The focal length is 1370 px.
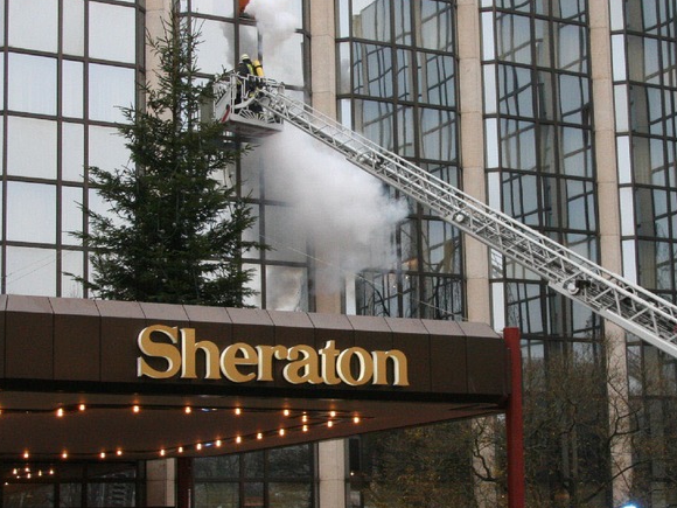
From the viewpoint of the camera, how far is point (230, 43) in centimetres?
4028

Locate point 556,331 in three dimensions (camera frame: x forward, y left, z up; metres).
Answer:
(42.32, -6.78, -2.40)

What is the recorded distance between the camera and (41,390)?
18336 mm

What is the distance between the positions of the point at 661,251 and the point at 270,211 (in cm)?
1358

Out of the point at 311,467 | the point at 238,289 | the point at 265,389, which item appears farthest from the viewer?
the point at 311,467

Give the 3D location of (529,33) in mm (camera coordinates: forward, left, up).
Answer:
(44154, -6181, 7145)

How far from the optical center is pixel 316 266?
4000cm

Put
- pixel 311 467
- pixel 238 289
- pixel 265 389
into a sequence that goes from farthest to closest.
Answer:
pixel 311 467
pixel 238 289
pixel 265 389

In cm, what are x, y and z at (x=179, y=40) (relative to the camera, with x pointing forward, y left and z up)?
(3475, 399, 537)

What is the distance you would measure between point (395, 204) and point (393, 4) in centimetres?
651

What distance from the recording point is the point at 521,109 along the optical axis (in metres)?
43.7

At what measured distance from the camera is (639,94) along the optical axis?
149 ft

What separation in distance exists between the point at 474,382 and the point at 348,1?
2305 centimetres

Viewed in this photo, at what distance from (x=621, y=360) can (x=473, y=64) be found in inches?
409

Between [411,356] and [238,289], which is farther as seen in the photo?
[238,289]

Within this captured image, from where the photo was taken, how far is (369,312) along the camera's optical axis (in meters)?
39.9

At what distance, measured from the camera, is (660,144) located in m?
45.5

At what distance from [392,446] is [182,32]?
1286 cm

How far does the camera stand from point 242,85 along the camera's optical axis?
38105 millimetres

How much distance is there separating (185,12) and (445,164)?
30.2ft

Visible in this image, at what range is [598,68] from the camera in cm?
4492
